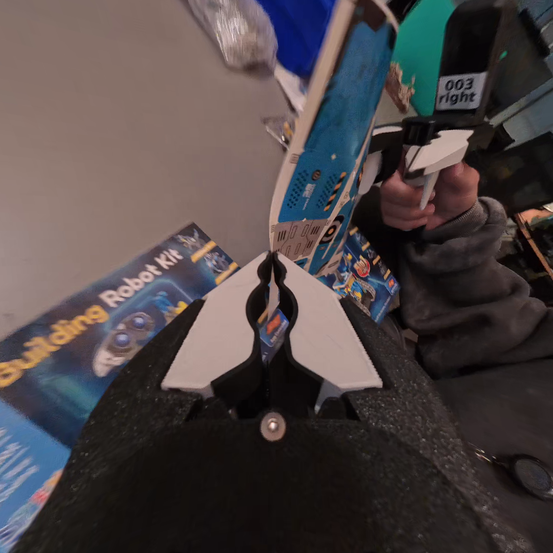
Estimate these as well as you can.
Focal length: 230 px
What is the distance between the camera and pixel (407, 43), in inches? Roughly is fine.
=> approx. 40 in
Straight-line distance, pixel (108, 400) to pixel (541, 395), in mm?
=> approx. 380 mm
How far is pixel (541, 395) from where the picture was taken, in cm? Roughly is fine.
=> approx. 24 cm
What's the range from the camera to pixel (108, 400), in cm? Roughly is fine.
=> approx. 6 cm
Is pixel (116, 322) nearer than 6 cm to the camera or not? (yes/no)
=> no
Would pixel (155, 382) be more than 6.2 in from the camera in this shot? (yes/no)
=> no
